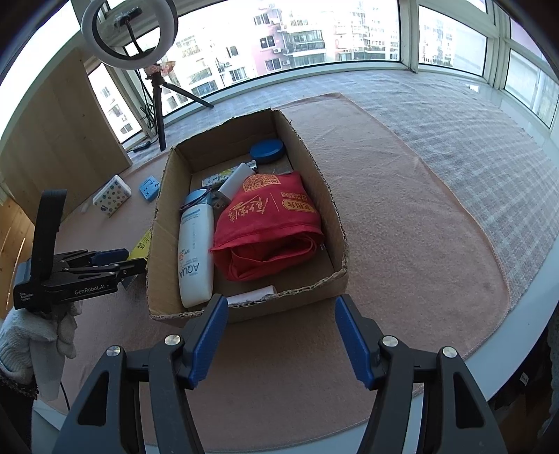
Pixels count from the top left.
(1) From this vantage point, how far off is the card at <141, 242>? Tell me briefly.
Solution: About 25.5 cm from the camera.
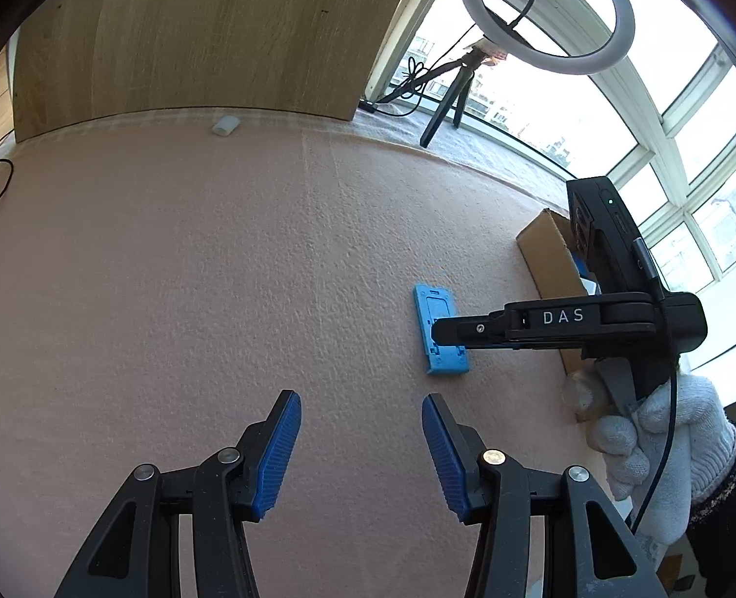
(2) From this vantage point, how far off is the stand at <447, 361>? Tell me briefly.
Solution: About 21.6 cm from the camera.
